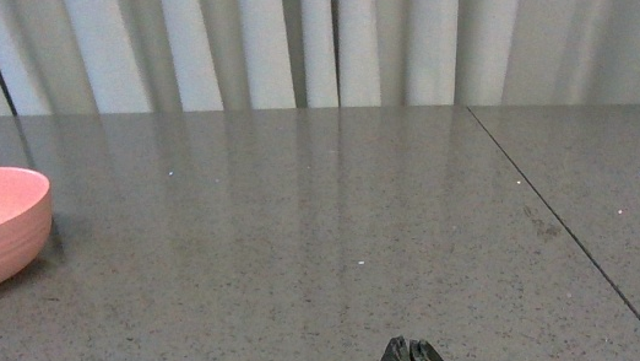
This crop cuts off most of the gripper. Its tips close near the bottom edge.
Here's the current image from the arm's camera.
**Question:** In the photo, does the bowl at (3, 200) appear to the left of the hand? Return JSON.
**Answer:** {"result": true}

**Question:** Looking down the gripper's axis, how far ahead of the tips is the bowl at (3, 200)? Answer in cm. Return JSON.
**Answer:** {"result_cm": 26.6}

